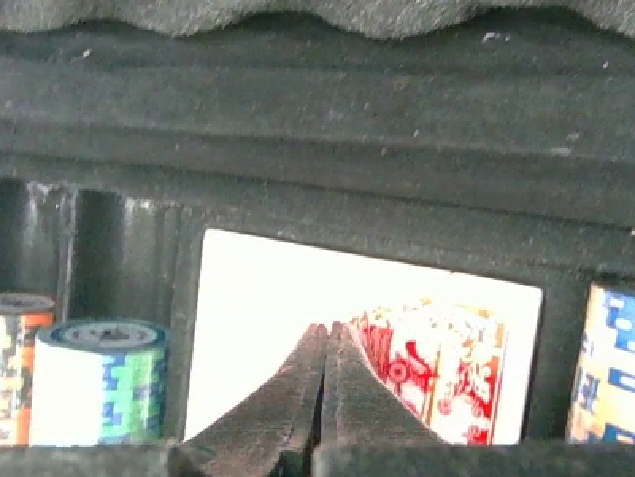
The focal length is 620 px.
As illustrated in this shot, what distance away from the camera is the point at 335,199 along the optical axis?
0.446 feet

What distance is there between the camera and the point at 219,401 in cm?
17.2

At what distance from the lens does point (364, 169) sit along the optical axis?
117mm

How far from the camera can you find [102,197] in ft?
0.65

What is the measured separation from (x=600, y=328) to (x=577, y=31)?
0.05 meters

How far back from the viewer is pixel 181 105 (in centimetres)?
12.7

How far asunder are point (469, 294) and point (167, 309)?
3.73 inches

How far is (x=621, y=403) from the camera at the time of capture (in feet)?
0.35

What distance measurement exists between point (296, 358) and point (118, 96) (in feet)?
0.22

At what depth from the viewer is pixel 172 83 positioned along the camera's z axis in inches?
5.10

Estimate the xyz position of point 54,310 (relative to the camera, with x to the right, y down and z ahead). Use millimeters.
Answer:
(-84, 23, 204)

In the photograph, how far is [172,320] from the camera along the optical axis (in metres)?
0.18

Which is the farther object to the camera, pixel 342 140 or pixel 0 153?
pixel 0 153

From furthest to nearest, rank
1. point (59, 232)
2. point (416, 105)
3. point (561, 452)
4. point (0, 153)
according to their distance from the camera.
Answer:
1. point (59, 232)
2. point (0, 153)
3. point (416, 105)
4. point (561, 452)

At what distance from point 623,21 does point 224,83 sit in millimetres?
72

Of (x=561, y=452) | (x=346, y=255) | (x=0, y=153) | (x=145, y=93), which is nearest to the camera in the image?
(x=561, y=452)

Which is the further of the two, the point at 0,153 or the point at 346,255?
the point at 0,153

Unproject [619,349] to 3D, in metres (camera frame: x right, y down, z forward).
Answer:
(0.054, 0.020, 0.107)

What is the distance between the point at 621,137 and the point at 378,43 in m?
0.05

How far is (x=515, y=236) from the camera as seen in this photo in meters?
0.12

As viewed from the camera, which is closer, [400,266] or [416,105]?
[416,105]

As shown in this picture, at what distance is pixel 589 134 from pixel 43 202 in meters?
0.19

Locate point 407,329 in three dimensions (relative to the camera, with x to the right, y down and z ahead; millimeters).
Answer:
(21, 21, 145)
